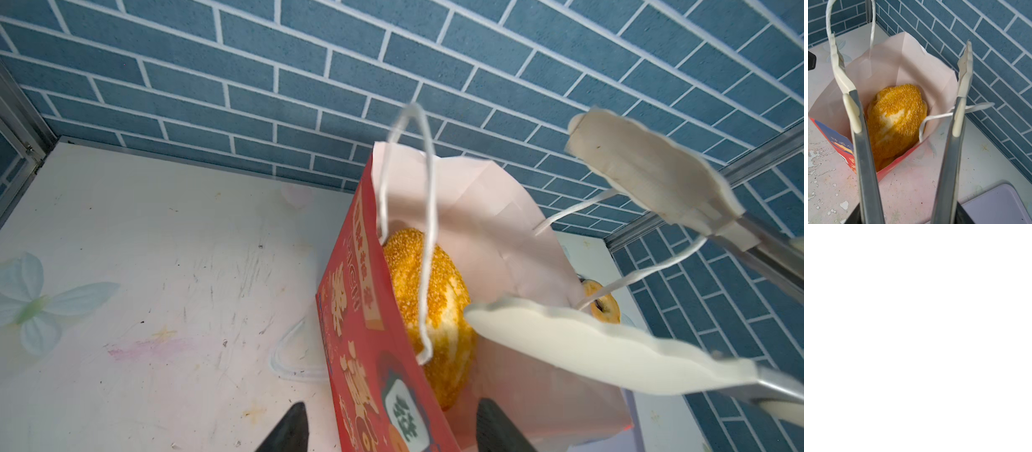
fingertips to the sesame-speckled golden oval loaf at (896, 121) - 182 millimetres
